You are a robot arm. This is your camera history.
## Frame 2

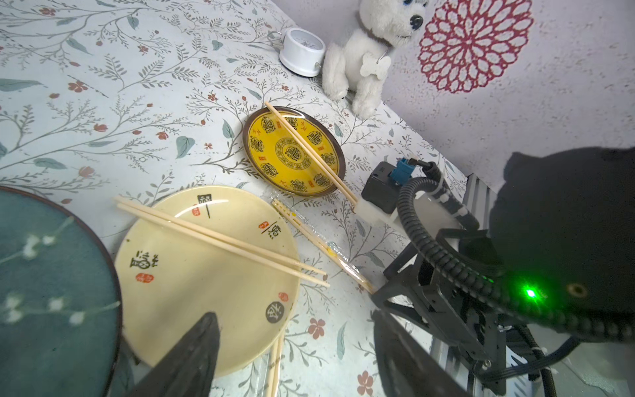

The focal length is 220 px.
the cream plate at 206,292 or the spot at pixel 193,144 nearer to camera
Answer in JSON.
{"result": "cream plate at 206,292"}
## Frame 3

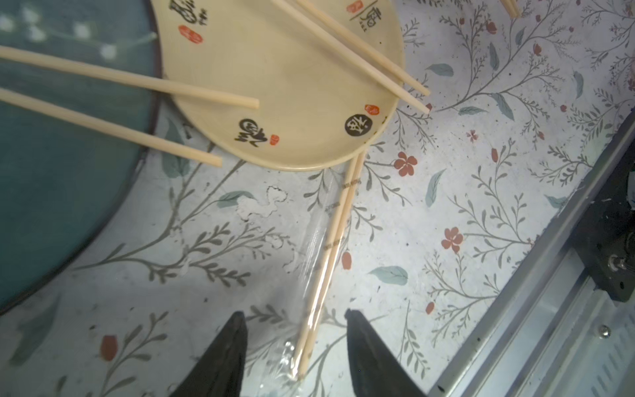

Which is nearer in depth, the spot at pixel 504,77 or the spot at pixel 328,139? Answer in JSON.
{"result": "spot at pixel 328,139"}
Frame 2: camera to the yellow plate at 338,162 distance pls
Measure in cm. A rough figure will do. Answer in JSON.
{"result_cm": 33}
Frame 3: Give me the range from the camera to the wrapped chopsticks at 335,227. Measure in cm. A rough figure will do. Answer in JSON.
{"result_cm": 14}
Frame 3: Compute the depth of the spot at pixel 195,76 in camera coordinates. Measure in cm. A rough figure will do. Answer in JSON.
{"result_cm": 12}
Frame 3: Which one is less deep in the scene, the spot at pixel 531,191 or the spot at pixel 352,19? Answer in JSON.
{"result": "spot at pixel 352,19"}
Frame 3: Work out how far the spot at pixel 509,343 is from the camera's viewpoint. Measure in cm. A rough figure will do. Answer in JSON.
{"result_cm": 16}
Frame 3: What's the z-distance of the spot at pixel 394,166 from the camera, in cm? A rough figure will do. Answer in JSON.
{"result_cm": 15}
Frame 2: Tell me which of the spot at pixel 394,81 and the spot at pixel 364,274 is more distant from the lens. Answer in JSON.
{"result": "spot at pixel 394,81"}
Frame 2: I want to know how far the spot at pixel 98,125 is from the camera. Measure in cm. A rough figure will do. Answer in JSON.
{"result_cm": 23}
